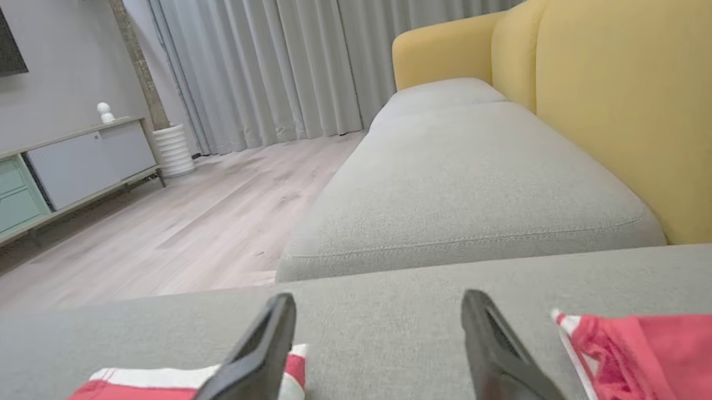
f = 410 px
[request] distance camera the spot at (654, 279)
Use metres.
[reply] 0.315 m
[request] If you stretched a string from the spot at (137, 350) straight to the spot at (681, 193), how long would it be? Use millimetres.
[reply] 650 mm
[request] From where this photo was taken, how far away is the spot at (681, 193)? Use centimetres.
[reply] 51.5 cm
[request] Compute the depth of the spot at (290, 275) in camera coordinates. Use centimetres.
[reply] 60.4 cm
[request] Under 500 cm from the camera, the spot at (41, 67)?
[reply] yes
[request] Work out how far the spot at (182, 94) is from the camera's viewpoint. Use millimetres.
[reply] 3943 mm
